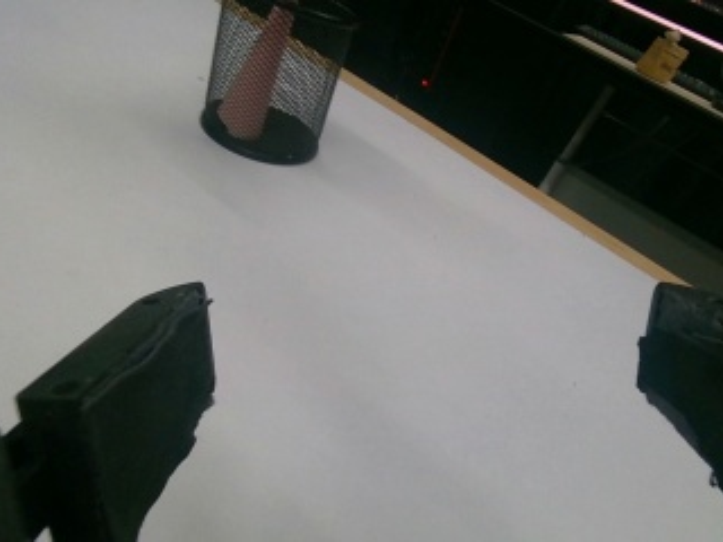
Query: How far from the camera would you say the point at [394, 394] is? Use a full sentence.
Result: Along the camera's viewing axis, the point at [394, 394] is 0.213m out.
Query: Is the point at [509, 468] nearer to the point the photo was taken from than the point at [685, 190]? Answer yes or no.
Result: Yes.
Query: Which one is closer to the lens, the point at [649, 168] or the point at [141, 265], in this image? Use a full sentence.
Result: Depth-wise, of the point at [649, 168] and the point at [141, 265], the nearer is the point at [141, 265].
